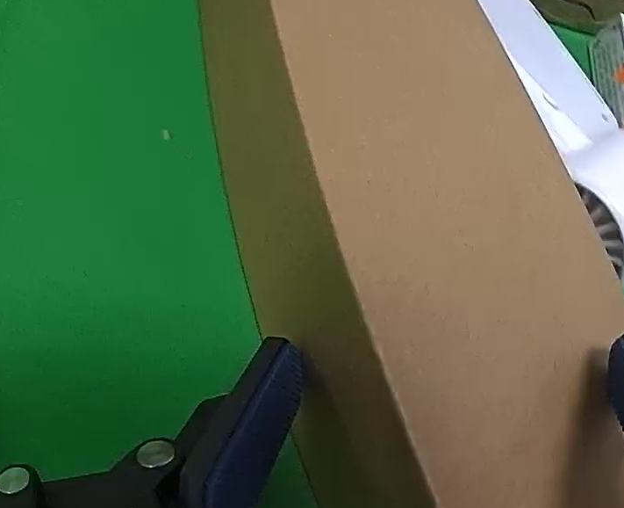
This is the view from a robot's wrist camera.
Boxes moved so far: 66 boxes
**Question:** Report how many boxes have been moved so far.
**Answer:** So far, 66 boxes have been moved.

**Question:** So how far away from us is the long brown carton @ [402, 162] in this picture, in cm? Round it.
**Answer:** 13 centimeters

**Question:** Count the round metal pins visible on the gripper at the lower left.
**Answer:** There are two round metal pins.

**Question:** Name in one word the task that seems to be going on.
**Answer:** Grasping

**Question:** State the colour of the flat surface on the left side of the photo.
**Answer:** The surface is green.

